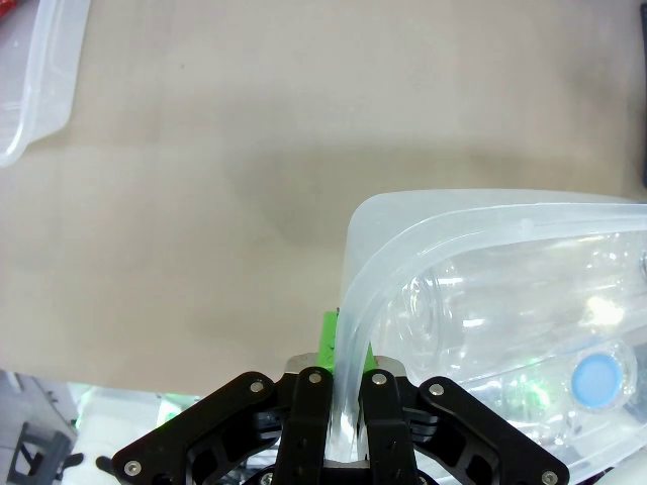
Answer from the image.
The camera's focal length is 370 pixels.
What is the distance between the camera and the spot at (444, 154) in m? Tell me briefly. 0.322 m.
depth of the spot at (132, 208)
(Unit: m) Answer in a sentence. It's 0.299 m away.
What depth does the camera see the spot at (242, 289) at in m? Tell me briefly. Looks like 0.340 m.
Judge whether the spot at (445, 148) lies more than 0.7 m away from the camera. No
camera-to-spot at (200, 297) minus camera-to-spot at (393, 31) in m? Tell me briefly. Roughly 0.059 m farther from the camera.
